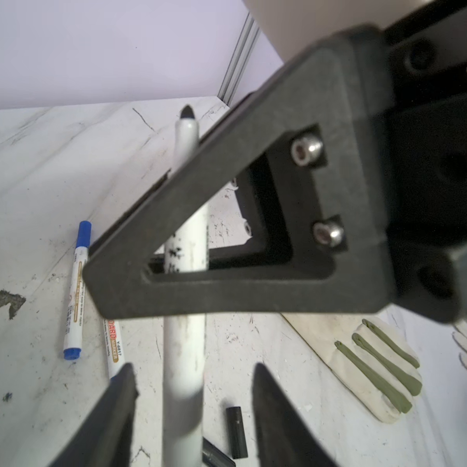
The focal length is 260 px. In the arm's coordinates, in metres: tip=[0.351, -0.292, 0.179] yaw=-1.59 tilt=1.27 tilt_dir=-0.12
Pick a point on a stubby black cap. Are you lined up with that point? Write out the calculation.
Stubby black cap: pixel (236, 432)
Spot straight below the gripper: (194, 382)
Offset right in the picture ~ 0.089 m
Offset up in the picture ~ 0.014 m, ignoring height (the point only appears below the landing spot because of the viewpoint)
Picture right, in the arm's axes = (cos(yaw), sin(yaw)) = (cos(-1.59), sin(-1.59)) = (-0.019, -1.000)
Picture up, in the arm's axes = (-sin(yaw), cos(yaw)) = (1.000, -0.019)
Move = offset right * picture right + offset up * picture up = 0.089 * (-0.019, -1.000) + 0.014 * (1.000, -0.019) = (0.012, -0.089) m
New position = tip + move = (0.351, -0.292) + (0.012, -0.089) = (0.363, -0.381) m
Length of the move = sqrt(0.012**2 + (-0.089)**2) = 0.090 m
Lined up (within 0.02 m)? 0.090 >= 0.02, so no
